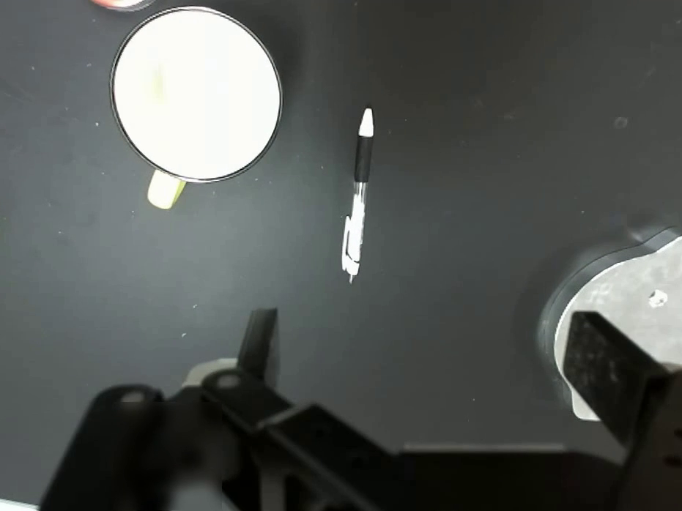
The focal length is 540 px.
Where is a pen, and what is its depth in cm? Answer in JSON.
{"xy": [353, 233], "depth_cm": 43.5}
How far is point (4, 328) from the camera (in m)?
0.443
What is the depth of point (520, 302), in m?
0.477
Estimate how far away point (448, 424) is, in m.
0.524
